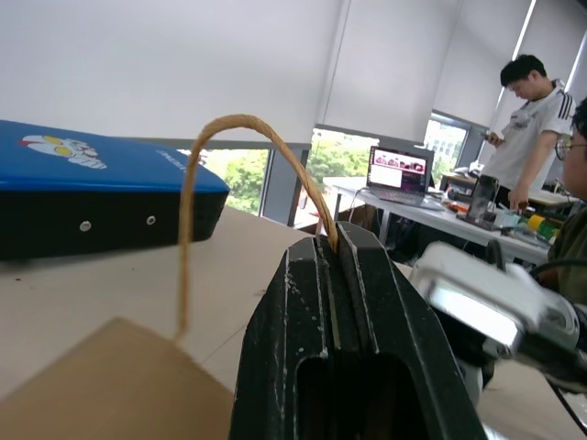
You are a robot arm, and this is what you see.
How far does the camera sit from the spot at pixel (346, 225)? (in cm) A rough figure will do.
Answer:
9
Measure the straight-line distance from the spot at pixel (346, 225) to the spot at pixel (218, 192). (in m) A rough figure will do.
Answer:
0.49
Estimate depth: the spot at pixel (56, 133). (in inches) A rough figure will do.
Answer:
19
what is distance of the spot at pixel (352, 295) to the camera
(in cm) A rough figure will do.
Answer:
7
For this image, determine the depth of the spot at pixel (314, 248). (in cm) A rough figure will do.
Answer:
8
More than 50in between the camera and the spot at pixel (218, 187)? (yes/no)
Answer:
No
